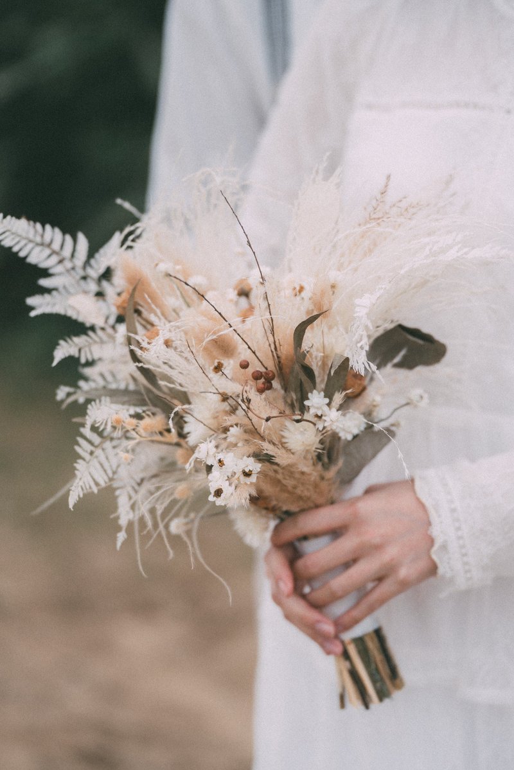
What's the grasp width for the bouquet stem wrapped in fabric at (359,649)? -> 3.9 centimetres
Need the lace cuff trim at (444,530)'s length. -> 8.5 centimetres
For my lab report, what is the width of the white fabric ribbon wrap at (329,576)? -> 4.0 centimetres
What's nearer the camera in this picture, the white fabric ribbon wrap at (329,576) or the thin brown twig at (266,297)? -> The thin brown twig
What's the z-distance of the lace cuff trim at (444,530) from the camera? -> 71.4 centimetres
